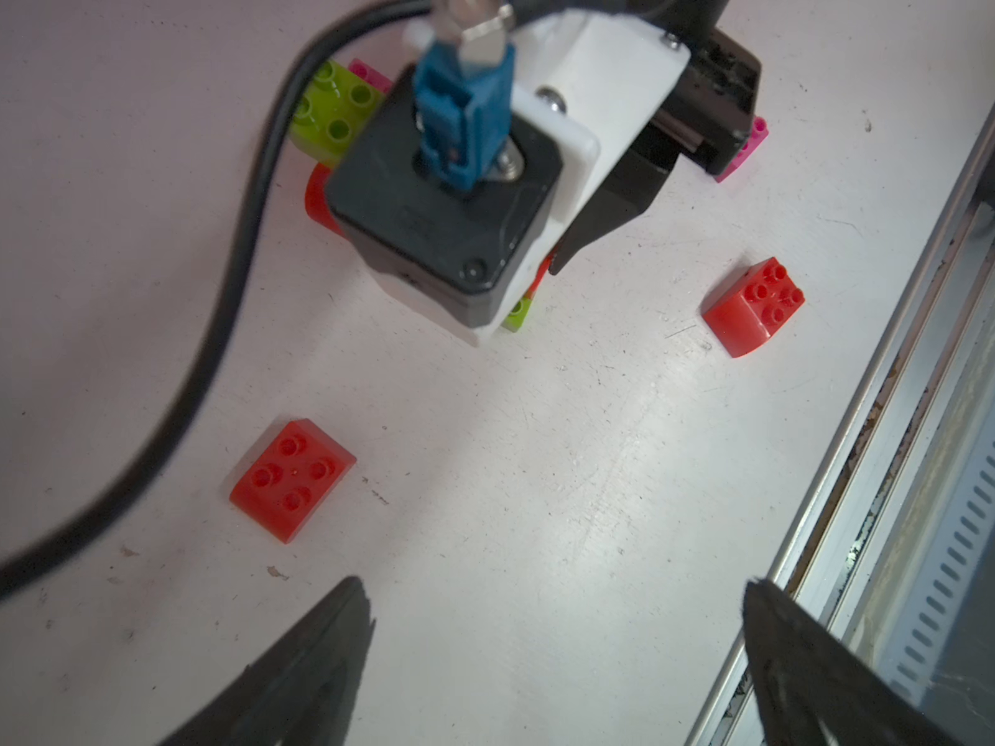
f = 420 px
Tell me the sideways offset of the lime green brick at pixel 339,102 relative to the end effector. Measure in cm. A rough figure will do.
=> left: 8
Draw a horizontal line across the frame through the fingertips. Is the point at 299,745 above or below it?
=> below
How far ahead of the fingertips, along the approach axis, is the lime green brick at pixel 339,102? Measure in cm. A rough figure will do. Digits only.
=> 13
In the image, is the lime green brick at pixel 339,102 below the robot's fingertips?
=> no
